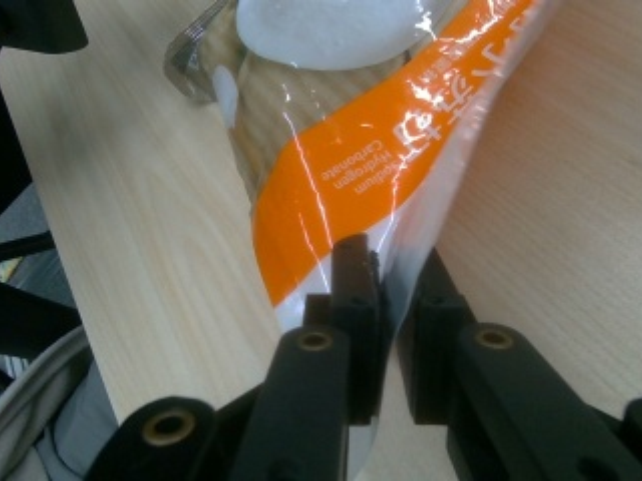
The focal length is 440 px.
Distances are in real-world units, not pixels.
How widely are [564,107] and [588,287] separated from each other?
0.055m

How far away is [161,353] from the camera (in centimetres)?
17.4

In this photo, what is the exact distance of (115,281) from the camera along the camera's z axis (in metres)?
0.200

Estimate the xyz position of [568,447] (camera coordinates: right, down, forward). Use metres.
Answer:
(0.027, 0.023, 0.046)

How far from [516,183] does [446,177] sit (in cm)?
3.5

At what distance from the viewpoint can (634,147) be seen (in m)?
0.114

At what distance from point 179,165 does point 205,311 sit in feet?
0.243

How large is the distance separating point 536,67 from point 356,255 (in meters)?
0.094

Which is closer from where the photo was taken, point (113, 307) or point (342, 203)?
point (342, 203)

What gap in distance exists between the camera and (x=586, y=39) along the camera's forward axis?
0.425 ft

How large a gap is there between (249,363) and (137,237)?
89 millimetres

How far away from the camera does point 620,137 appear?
11.6 cm

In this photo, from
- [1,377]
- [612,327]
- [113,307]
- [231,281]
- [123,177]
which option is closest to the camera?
[612,327]

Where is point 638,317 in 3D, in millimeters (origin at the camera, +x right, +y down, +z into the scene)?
(78, 19, 102)

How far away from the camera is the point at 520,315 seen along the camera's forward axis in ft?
0.379

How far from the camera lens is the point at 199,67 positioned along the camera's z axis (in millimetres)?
187

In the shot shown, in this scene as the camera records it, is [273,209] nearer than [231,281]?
Yes

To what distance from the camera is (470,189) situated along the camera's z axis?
133 millimetres

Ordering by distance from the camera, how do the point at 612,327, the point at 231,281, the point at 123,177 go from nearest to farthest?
the point at 612,327, the point at 231,281, the point at 123,177

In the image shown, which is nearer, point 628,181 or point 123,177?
point 628,181

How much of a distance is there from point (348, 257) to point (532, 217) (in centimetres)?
6.2

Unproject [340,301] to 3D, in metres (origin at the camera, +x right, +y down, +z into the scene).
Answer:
(0.003, 0.011, 0.077)

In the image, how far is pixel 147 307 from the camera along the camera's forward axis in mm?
185
